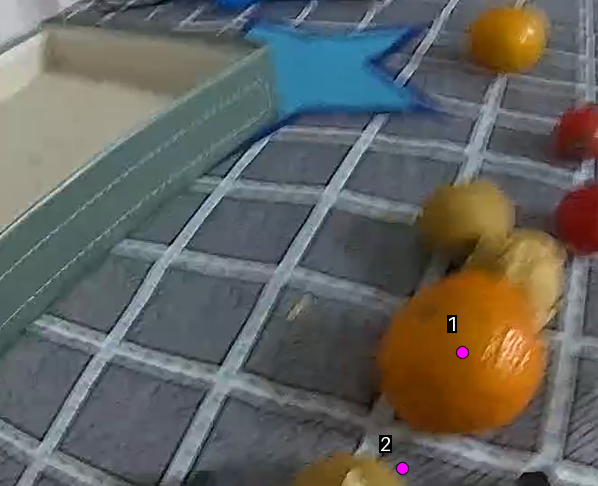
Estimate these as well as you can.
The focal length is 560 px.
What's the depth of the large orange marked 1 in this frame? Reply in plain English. The distance from the camera to the large orange marked 1 is 10.8 cm.
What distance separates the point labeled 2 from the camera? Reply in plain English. The depth of the point labeled 2 is 11.9 cm.
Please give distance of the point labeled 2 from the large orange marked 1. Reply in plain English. The direct distance between the point labeled 2 and the large orange marked 1 works out to 3.3 cm.
